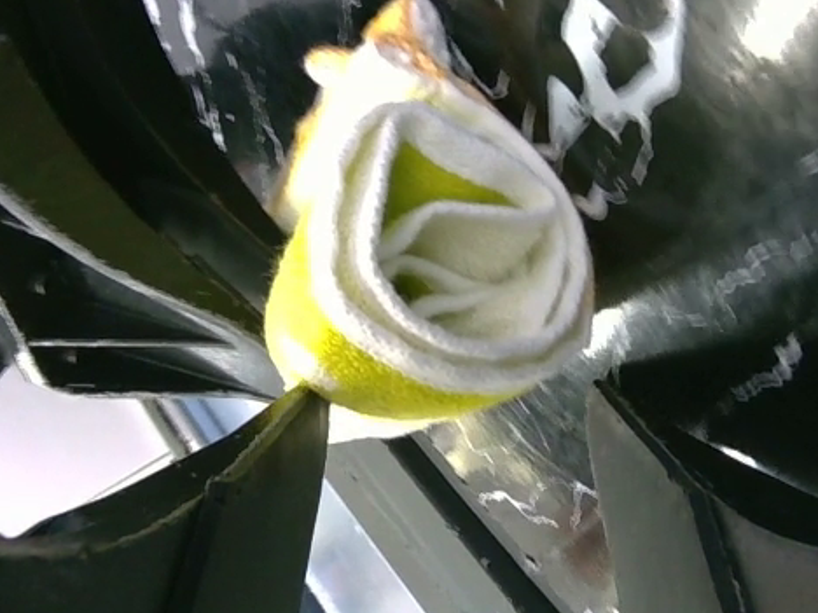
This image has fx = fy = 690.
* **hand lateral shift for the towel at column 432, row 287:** Left: 0.004 meters.
